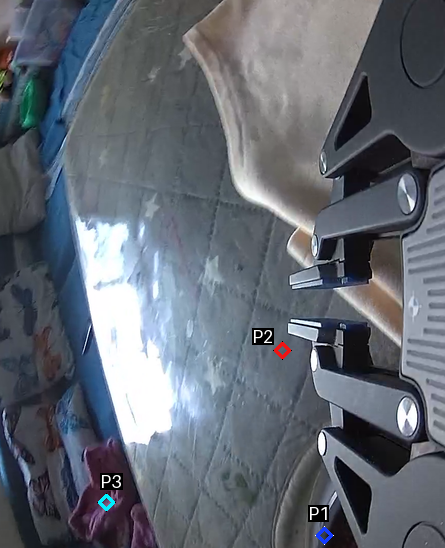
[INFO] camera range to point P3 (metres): 1.057
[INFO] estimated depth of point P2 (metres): 0.227
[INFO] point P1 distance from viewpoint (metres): 0.196
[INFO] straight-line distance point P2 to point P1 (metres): 0.128
